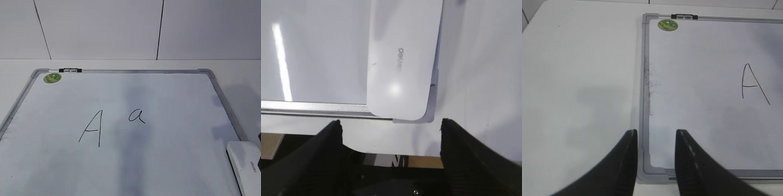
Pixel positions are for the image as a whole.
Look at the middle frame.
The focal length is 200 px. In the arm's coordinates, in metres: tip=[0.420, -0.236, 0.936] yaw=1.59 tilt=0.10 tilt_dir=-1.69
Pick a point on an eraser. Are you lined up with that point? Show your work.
Eraser: pixel (401, 56)
Spot straight below the gripper: (396, 85)
Gap right in the image ≈ 0.004 m
Gap up in the image ≈ 0.028 m
Image right, in the arm's axes = (cos(yaw), sin(yaw)) = (cos(1.59), sin(1.59)) = (-0.019, 1.000)
Image up, in the arm's axes = (-sin(yaw), cos(yaw)) = (-1.000, -0.019)
Move = gap right × image right + gap up × image up = 0.004 × (-0.019, 1.000) + 0.028 × (-1.000, -0.019) = (-0.028, 0.003) m
New position = tip + move = (0.420, -0.236) + (-0.028, 0.003) = (0.392, -0.233) m
Distance to move = √((-0.028)² + 0.003²) = 0.028 m
Lined up (within 0.02 m)? 0.028 ≥ 0.02, so no
